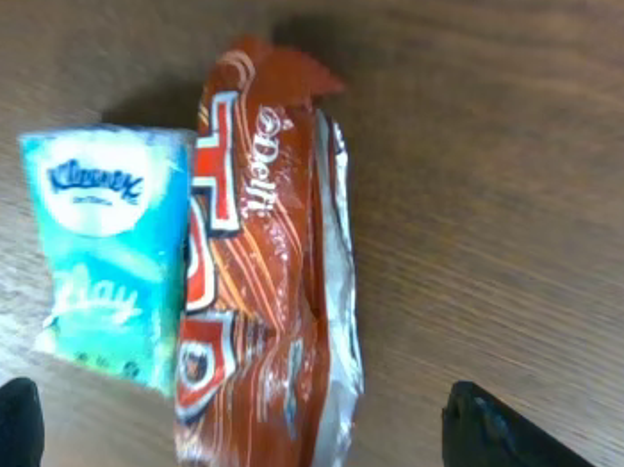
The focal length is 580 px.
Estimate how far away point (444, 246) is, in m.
0.157
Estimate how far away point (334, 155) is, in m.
0.142
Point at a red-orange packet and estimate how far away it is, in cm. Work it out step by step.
Position in the image: (270, 369)
Edges: (187, 276), (354, 287)
Apparent size = sqrt((354 - 187)^2 + (287 - 276)^2) = 167 px
Physical size: about 4.5 cm
Depth = focal length * physical size / apparent size = 580 * 4.5 / 167 = 15.6 cm
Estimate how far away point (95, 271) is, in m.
0.159
